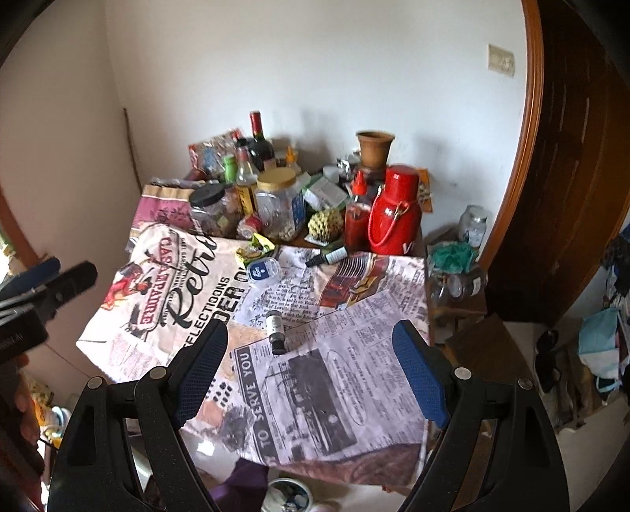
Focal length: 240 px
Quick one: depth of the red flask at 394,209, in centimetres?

approx. 41.8 cm

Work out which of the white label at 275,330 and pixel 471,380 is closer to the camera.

pixel 471,380

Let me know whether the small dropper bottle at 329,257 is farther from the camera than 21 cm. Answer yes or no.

yes

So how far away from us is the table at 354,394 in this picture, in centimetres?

approx. 31.0 cm

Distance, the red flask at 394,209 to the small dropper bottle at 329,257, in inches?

approx. 6.5 in

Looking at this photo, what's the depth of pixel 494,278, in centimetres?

approx. 136.3 cm

